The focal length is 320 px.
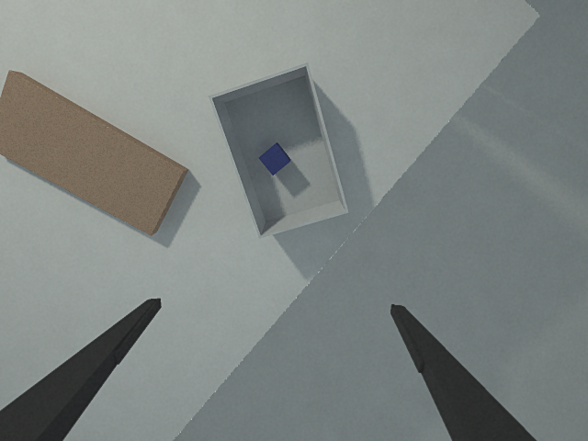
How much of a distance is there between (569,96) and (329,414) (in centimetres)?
164.2

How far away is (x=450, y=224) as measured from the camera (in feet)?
4.16

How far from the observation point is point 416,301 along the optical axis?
1.36m

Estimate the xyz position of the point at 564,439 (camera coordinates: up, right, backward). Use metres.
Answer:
(-1.068, 1.319, -1.558)

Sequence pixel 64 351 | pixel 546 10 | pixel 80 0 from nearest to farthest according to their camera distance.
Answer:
pixel 80 0, pixel 64 351, pixel 546 10

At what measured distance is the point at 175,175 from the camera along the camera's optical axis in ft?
1.49

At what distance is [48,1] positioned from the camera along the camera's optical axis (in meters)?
0.42

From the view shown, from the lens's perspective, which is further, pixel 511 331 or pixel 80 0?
pixel 511 331

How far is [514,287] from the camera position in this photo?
1.34 meters

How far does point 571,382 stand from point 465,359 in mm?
512

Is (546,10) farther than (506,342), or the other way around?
(506,342)

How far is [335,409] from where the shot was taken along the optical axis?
152.8 cm

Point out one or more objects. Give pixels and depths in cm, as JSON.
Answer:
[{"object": "block", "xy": [275, 159], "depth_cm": 43.3}, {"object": "box", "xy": [85, 153], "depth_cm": 44.7}, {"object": "bin", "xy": [299, 137], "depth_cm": 45.5}]

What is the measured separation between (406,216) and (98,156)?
1088 millimetres

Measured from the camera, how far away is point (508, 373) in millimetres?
1458

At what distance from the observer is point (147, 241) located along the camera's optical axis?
0.51m

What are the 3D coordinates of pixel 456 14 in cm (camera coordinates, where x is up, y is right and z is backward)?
(26.6, 20.9, -41.3)

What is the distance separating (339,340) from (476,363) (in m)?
0.63
